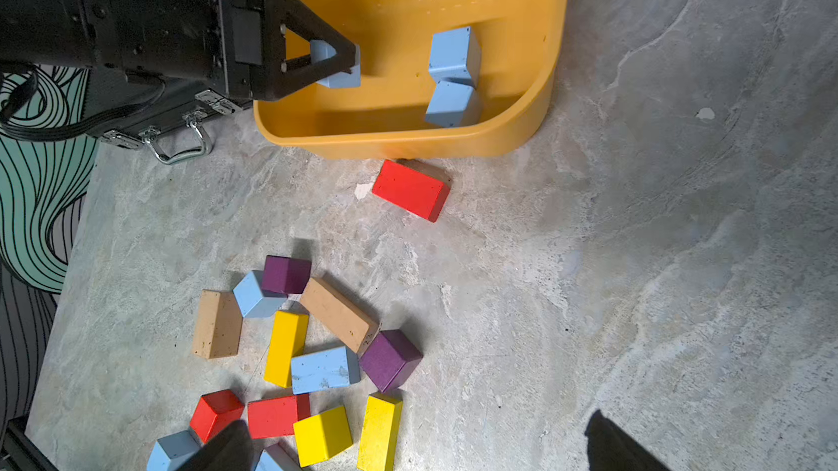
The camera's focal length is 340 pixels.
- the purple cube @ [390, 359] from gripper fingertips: 145 millimeters
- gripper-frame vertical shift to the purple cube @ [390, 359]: 85 millimeters down
